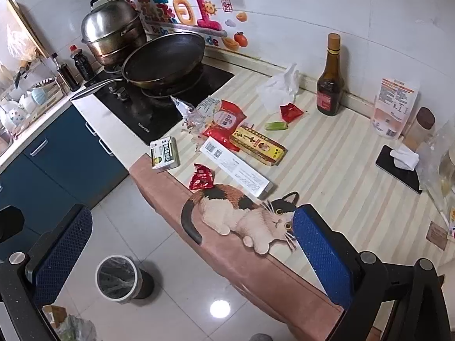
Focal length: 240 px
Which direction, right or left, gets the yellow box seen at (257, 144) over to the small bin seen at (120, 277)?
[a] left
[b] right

[a]

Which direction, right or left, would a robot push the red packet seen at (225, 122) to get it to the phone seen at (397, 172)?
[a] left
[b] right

[b]

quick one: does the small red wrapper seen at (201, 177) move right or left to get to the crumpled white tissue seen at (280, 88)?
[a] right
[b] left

[a]

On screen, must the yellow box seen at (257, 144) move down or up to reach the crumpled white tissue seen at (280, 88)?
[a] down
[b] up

[b]

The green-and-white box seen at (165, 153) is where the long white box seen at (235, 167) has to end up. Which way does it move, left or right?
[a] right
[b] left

[b]

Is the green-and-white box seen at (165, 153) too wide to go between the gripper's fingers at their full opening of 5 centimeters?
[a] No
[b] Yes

[b]

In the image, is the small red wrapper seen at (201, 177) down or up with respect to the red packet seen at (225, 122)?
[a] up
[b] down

[b]

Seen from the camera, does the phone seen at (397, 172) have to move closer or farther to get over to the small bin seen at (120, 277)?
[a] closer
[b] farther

[b]

